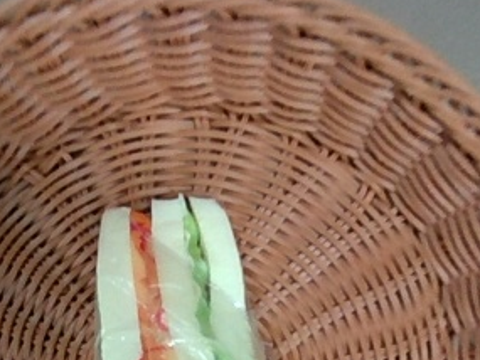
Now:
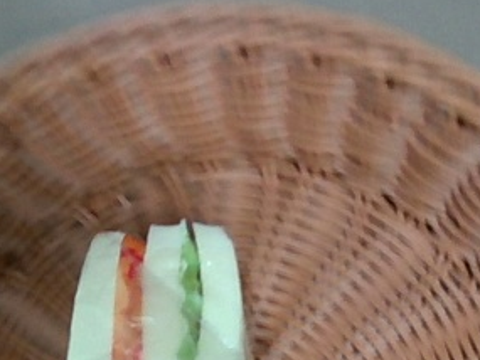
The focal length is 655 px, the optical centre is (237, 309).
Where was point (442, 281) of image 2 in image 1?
[365, 211]
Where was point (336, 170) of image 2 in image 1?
[262, 116]
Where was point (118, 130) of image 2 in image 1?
[59, 95]
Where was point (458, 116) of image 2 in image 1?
[366, 62]
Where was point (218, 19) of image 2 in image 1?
out of view
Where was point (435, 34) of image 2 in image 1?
out of view
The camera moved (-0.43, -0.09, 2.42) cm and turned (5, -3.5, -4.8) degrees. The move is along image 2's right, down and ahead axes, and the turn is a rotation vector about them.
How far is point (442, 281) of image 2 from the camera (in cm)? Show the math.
In image 1: (365, 211)
Lens distortion: small
Corrected for the turn = (365, 211) rotated by (-5, 3.5, 4.8) degrees = (411, 281)
Disparity in x = 411 - 442 = -31 px
Pixels from centre = 411 - 237 = 174 px
Depth = (focal length × move right - pixels from centre × move ahead) / disparity = (655 × (-0.43) - 174 × 2.42) / (-31) = (-281.65 - 421.08) / (-31) = -702.73 / (-31) = 22.7 cm
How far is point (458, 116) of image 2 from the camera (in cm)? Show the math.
In image 1: (366, 62)
Lens distortion: small
Corrected for the turn = (366, 62) rotated by (-5, 3.5, 4.8) degrees = (422, 135)
Disparity in x = 422 - 458 = -36 px
Pixels from centre = 422 - 237 = 185 px
Depth = (focal length × move right - pixels from centre × move ahead) / disparity = (655 × (-0.43) - 185 × 2.42) / (-36) = (-281.65 - 447.7) / (-36) = -729.35 / (-36) = 20.3 cm
